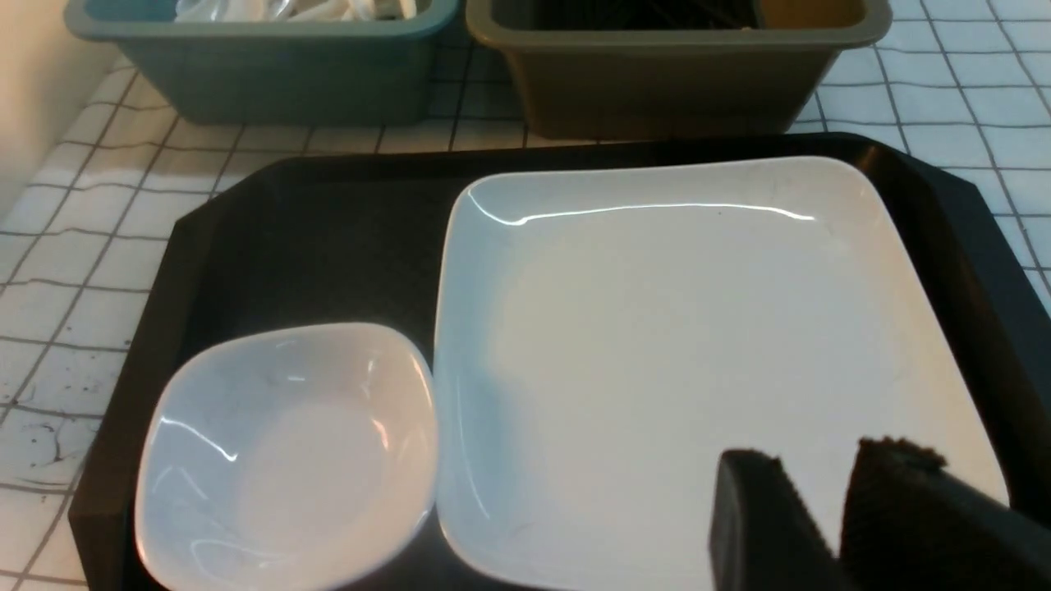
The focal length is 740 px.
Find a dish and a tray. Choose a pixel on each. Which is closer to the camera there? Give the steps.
Dish: pixel (286, 452), depth ≈ 35.4 cm
Tray: pixel (328, 247), depth ≈ 44.0 cm
Comparison: 35.4 < 44.0
Closer to the camera: dish
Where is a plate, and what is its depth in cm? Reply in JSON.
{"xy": [698, 345], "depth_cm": 38.9}
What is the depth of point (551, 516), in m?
0.333
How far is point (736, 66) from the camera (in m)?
0.425
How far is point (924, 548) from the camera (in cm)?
8.7
